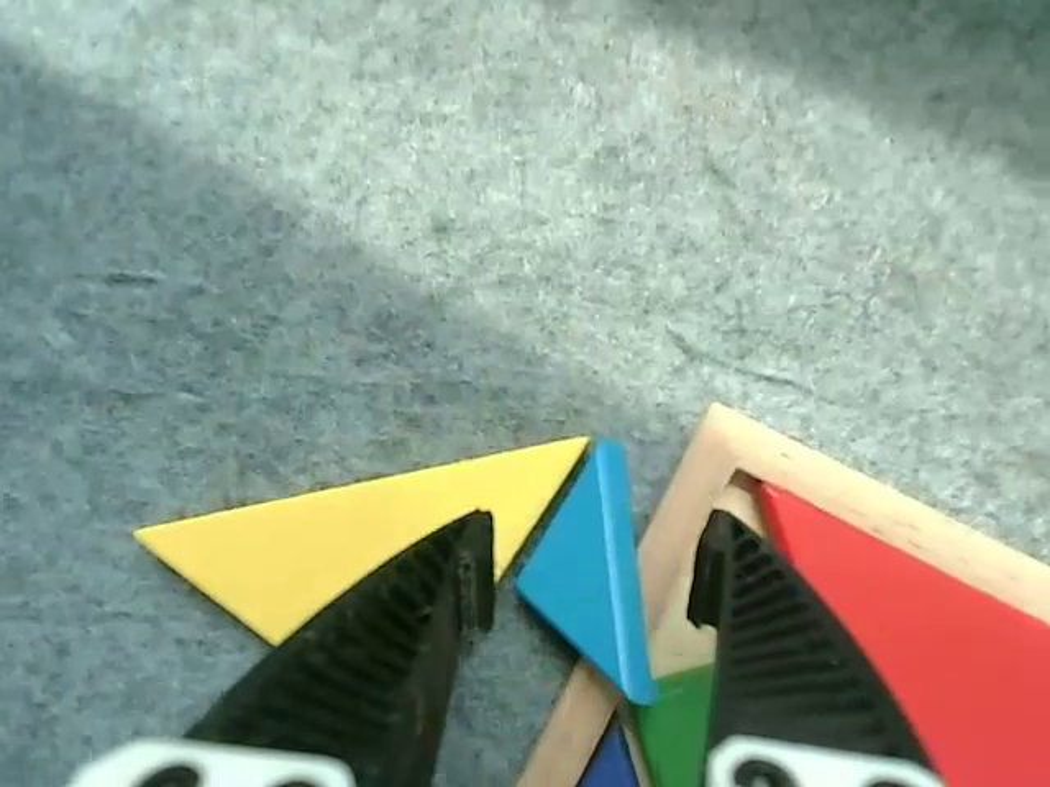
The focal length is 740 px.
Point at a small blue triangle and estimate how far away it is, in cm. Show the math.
Pixel: (589, 566)
Edge pixels: (515, 584), (637, 570)
Size in pixels = √((637 - 515)² + (584 - 570)²) = 123 px
Actual size ≈ 2.4 cm
Depth = focal length × actual size / size in pixels = 740 × 2.4 / 123 = 14.4 cm
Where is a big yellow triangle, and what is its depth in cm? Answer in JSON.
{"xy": [337, 532], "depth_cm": 14.6}
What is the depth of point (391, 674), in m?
0.084
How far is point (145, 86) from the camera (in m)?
0.171
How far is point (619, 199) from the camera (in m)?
0.156
